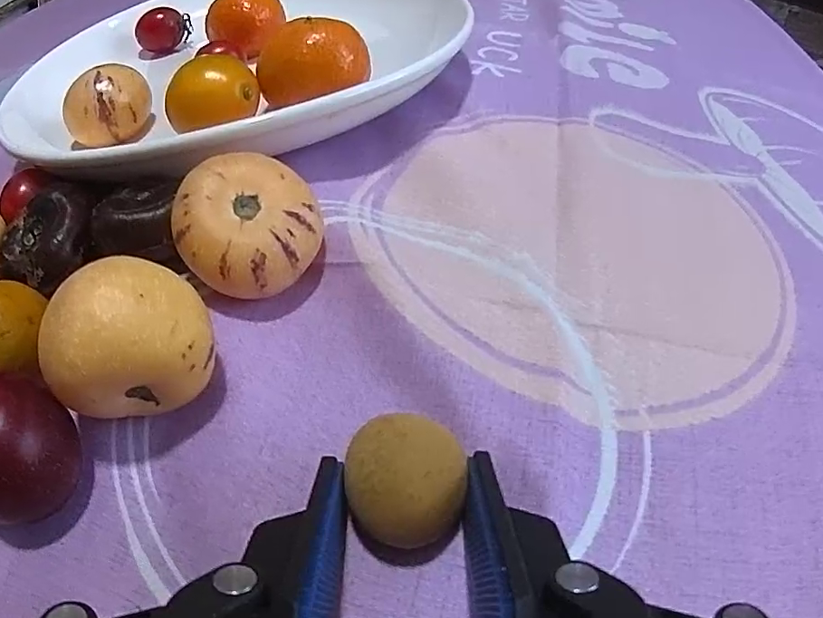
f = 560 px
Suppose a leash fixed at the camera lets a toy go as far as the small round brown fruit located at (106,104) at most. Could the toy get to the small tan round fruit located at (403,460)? Yes
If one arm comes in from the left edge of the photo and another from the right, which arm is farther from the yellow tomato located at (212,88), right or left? Right
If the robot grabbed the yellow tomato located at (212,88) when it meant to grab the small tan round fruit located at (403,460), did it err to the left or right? Left
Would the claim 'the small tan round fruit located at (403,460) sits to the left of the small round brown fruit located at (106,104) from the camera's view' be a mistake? Yes
